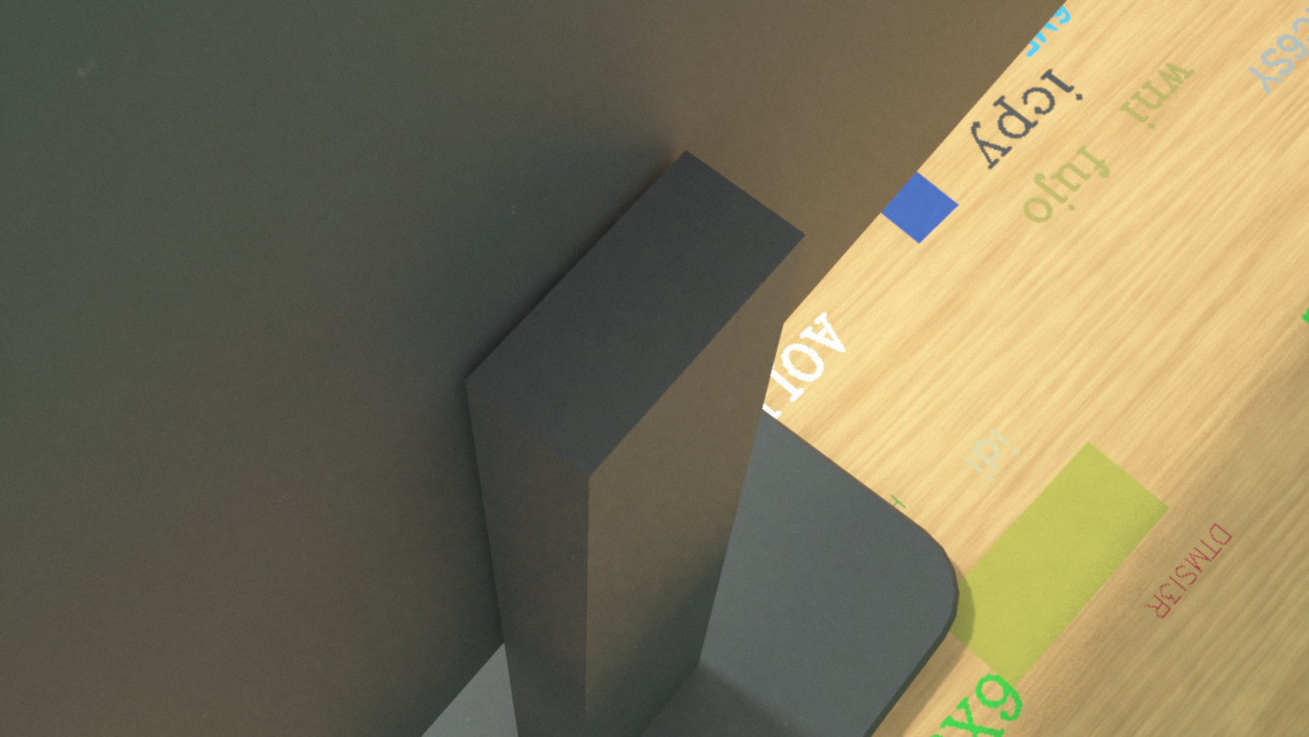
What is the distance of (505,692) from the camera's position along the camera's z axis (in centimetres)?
51.0

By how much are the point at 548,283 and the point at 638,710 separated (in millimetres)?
226

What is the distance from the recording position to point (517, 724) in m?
0.469

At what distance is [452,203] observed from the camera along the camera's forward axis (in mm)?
217

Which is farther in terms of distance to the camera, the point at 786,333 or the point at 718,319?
the point at 786,333

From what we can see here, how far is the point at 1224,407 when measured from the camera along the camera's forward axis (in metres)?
0.572

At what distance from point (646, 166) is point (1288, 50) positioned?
448 mm

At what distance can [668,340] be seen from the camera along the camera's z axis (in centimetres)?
26.3

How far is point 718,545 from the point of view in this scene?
40.0 cm

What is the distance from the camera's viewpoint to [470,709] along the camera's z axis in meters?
0.508

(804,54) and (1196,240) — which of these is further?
(1196,240)

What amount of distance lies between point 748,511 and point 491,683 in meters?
0.099

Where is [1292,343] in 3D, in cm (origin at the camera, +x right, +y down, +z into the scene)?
(22.3, -0.9, 58.4)

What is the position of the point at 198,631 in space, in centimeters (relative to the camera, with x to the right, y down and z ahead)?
(-6.5, 3.7, 23.6)

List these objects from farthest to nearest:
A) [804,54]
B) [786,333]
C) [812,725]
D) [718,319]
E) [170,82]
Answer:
[786,333] > [812,725] > [804,54] > [718,319] > [170,82]

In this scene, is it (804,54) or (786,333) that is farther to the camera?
(786,333)

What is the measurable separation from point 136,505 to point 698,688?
0.336 m

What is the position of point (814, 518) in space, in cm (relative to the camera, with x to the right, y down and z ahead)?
(5.2, 4.8, 53.8)

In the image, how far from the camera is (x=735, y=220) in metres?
0.272

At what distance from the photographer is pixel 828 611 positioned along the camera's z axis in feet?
1.724

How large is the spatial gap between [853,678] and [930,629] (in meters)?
0.030

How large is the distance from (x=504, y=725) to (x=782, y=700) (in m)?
0.085

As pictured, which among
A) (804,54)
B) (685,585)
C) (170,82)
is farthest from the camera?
(685,585)
